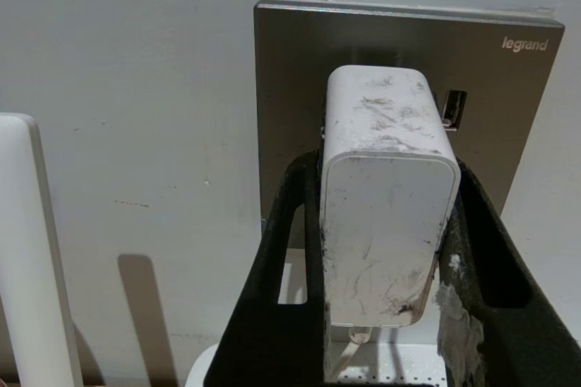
If this photo were rotated a quarter turn anticlockwise, which part would the adapter end up in, top or bottom?
top

Suppose the adapter gets nudged to the right in the picture; would it end up more centred?
no

